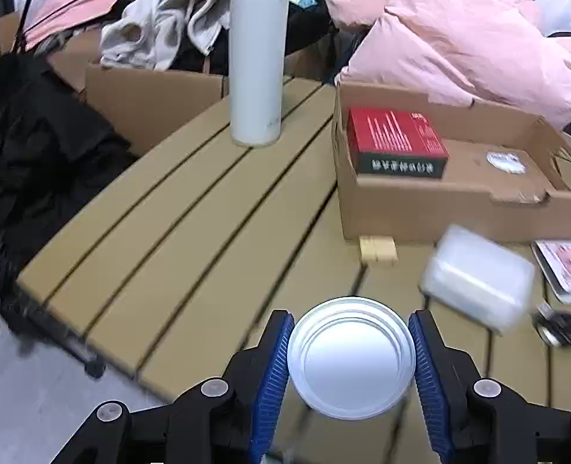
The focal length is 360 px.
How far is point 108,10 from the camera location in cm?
88.7

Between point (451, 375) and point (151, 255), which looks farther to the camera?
point (151, 255)

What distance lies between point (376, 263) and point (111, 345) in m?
0.221

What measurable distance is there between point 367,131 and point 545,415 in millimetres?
356

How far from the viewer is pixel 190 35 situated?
567mm

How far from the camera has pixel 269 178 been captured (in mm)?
376

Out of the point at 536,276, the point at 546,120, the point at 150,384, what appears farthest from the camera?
the point at 546,120

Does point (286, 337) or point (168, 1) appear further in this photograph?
point (168, 1)

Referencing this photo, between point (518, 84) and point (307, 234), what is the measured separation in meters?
0.380

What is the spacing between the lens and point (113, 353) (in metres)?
0.233

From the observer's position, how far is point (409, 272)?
28.9 centimetres

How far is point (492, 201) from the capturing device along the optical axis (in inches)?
10.65

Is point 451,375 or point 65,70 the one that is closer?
point 451,375

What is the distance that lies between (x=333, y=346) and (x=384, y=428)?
13.4 centimetres

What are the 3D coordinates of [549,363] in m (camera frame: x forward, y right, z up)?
(0.217, 0.203, -0.107)

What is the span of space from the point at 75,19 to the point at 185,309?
1081 mm

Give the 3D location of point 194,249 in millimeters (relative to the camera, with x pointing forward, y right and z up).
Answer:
(305, -79, -15)

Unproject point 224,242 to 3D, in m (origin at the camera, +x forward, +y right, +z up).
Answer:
(0.312, -0.053, -0.009)

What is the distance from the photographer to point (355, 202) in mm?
278

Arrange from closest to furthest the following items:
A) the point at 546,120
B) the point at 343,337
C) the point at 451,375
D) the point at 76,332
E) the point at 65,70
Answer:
the point at 451,375 < the point at 343,337 < the point at 76,332 < the point at 546,120 < the point at 65,70

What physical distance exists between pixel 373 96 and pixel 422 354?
0.384m

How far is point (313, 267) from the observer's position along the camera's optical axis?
293 millimetres

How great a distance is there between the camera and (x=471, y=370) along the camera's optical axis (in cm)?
8.0
